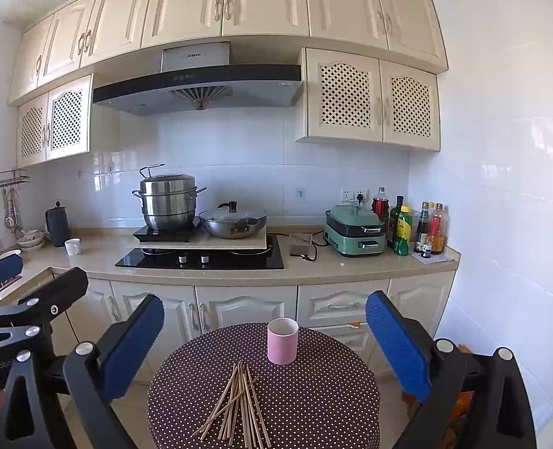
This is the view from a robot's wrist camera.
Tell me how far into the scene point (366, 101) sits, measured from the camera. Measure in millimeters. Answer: 1037 mm
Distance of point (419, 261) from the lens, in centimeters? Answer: 106.0 cm
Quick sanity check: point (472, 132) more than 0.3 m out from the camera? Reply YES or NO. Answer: YES
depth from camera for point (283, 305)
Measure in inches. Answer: 39.8 in
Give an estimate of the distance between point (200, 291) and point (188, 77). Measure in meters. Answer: 0.866 m
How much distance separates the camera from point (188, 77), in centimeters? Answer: 81.2 cm
